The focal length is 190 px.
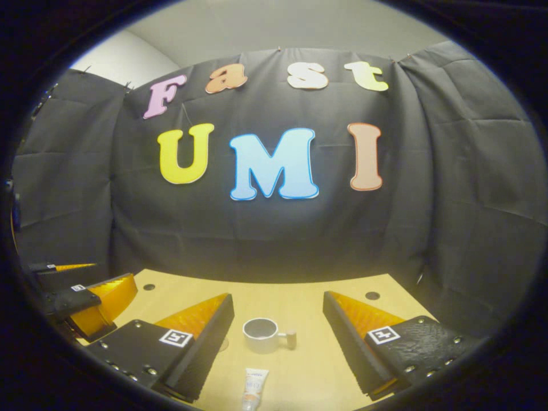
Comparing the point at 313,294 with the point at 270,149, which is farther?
the point at 270,149

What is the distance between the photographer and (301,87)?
64.0cm

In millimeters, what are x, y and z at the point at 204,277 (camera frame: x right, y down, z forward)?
(-317, 368, 727)

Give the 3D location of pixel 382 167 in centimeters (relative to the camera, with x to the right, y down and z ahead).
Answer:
(43.8, -17.7, 63.1)

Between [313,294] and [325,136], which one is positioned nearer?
[313,294]

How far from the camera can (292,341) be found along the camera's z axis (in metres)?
0.292

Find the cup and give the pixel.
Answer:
(261, 335)

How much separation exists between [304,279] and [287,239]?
21.3cm

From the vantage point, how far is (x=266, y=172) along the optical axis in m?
0.677

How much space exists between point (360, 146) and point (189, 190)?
729 mm

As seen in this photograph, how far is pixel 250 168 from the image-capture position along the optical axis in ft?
2.237

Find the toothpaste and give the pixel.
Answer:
(254, 388)

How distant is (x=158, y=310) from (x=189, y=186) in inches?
22.07

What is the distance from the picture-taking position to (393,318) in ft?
0.240

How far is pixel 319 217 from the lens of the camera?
0.668 meters

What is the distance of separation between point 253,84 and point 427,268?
1.284 meters

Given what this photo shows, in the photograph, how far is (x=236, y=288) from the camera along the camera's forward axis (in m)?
0.607

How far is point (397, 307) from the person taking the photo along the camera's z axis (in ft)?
1.283
